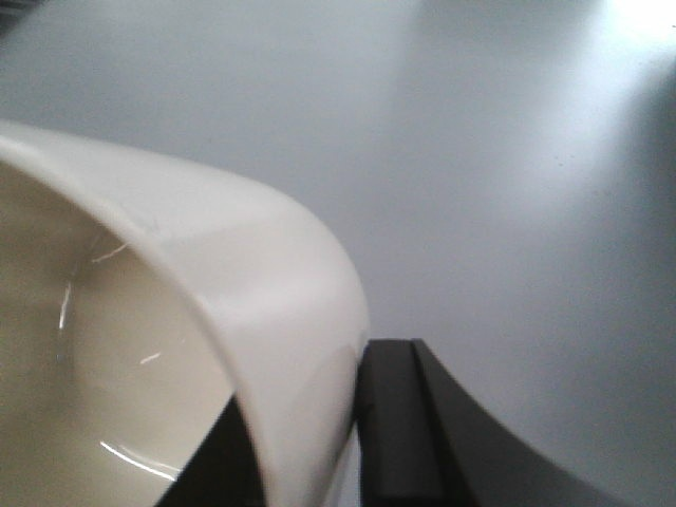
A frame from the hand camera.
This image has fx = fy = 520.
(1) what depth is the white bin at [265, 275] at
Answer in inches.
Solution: 4 inches
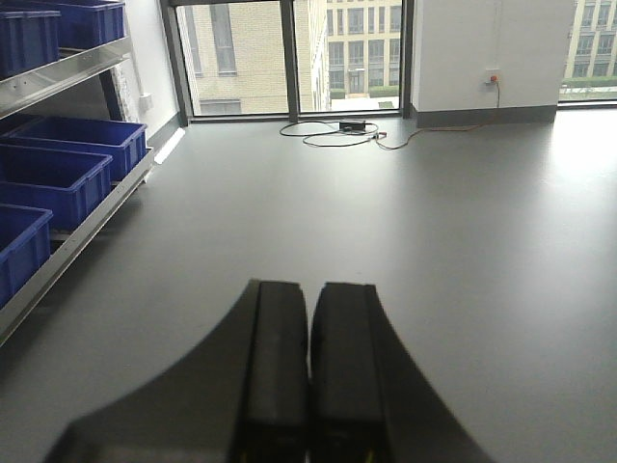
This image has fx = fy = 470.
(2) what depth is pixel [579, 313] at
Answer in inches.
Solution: 56 inches
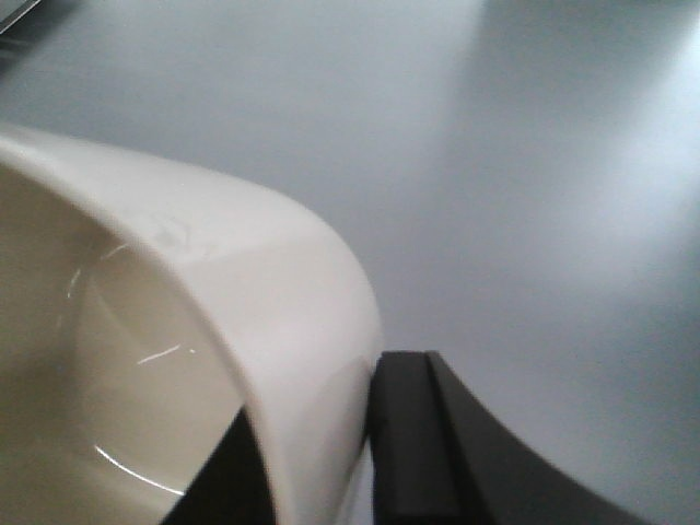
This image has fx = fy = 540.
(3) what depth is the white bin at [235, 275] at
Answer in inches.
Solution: 3 inches
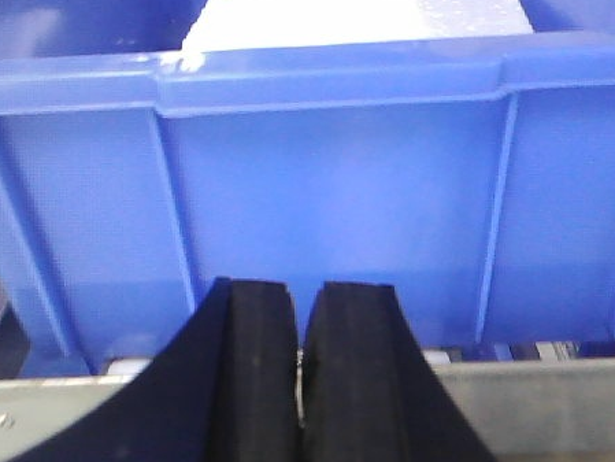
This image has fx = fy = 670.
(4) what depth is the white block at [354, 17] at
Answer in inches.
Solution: 19 inches
